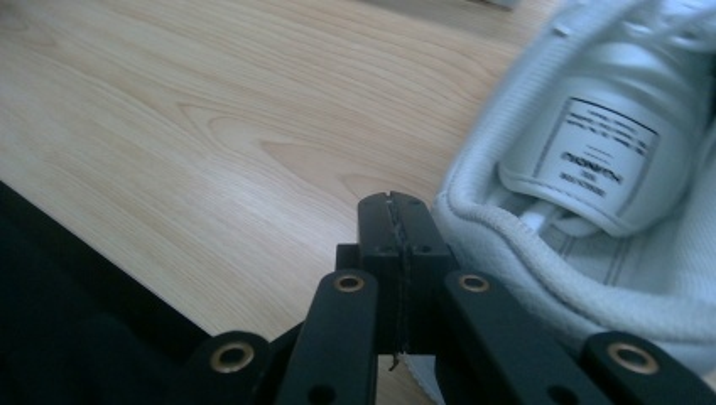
camera depth of the spot at [292, 71]: 0.259 m
the white sneaker @ [591, 194] depth estimate: 0.150 m
camera-nearest of the spot at [102, 147] and the spot at [238, 253]: The spot at [238, 253]
the spot at [397, 32] z-depth: 0.276 m
